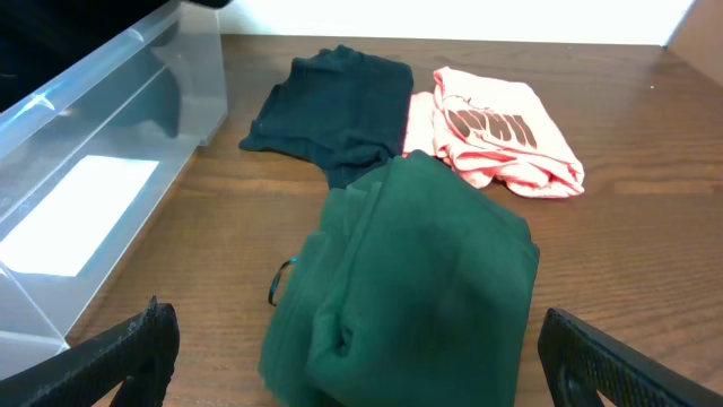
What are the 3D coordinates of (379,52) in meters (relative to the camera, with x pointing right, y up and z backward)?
(0.030, 0.217, -0.531)

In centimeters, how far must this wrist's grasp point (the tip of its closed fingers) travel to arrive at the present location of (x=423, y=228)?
11.0

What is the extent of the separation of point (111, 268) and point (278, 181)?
0.466 feet

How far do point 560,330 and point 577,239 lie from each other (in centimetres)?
24.7

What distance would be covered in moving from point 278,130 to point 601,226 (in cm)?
30.2

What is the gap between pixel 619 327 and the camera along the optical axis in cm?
24.4

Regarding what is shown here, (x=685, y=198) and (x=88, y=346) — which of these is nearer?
(x=88, y=346)

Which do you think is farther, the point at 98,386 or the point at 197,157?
the point at 197,157

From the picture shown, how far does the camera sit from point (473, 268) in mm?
205

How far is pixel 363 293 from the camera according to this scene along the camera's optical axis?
17.1cm

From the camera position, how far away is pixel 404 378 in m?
0.166

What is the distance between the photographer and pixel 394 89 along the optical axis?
406mm

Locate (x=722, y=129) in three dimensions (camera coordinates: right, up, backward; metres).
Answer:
(0.418, 0.083, -0.418)

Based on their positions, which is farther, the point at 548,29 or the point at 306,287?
the point at 548,29

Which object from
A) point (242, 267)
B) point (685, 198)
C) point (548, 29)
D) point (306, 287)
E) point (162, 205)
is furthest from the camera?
point (548, 29)

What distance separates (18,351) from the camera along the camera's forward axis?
211mm

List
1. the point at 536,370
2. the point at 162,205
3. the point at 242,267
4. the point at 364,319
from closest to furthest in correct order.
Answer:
the point at 364,319 < the point at 536,370 < the point at 242,267 < the point at 162,205

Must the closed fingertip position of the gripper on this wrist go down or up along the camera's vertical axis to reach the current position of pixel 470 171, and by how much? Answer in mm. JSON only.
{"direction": "up", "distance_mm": 61}

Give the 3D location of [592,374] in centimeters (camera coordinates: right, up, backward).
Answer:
(4.8, -3.5, -7.4)

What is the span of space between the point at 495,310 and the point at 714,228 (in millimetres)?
253

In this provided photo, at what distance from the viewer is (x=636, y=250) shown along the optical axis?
289 millimetres

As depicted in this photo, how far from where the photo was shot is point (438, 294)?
188 mm

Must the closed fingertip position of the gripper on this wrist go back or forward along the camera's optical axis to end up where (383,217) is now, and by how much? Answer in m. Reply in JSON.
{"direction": "forward", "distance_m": 0.098}

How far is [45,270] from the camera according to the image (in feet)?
0.665

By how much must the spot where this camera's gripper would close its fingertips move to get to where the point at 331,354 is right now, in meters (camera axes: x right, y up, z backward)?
(-0.011, -0.032, -0.065)

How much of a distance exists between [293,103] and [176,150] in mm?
122
